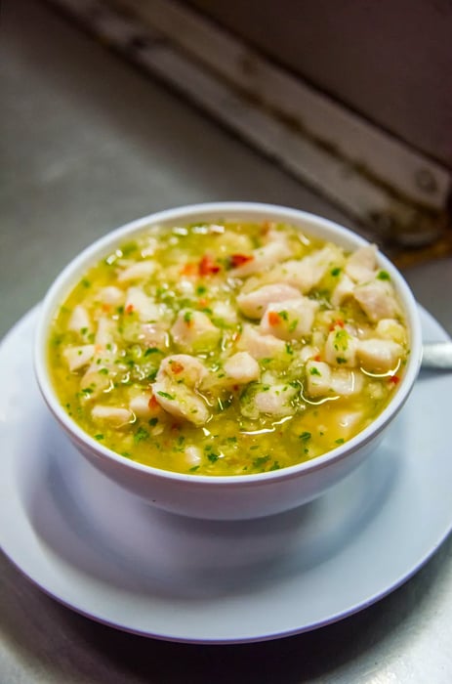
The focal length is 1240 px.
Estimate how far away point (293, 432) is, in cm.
40.3
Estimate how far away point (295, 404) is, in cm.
41.0
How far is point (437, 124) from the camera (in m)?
0.58
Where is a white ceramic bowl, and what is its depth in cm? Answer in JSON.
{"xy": [225, 487], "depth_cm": 38.1}
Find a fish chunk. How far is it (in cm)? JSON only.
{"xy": [309, 268], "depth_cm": 44.8}
